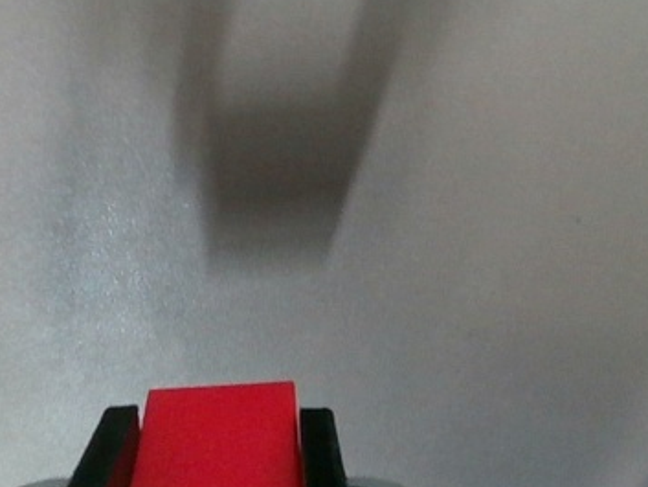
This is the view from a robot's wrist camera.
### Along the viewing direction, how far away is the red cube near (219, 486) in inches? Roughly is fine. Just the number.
6

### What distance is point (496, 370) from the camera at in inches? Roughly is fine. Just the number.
10

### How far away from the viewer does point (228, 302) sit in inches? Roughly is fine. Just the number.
9

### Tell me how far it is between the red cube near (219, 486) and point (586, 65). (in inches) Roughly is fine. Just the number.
6

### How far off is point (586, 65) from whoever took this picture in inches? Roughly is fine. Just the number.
8

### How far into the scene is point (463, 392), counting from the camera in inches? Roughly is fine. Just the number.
10

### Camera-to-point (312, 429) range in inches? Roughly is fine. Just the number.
6

